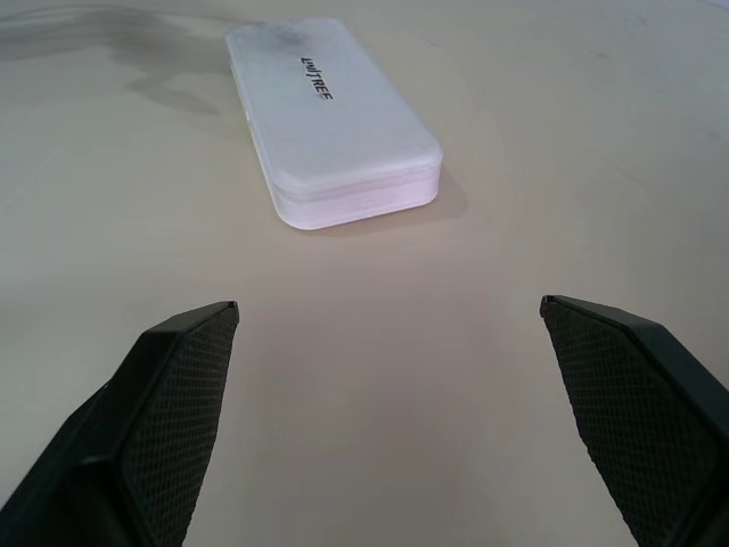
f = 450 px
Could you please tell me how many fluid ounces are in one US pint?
There are 16 US fluid ounces in one US pint.
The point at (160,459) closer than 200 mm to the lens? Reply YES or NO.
YES
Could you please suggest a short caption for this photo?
White case before an open gripper
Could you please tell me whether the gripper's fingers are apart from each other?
Yes, there is a clear gap between the two fingers.
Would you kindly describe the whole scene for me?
A white, rounded rectangular case with dark lettering on top rests on a plain, pale surface. Two black gripper fingers with textured inner faces reach in from the lower left and lower right. A faint shadow falls across the surface at the upper left.
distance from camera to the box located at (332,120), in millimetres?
It's about 205 mm away.
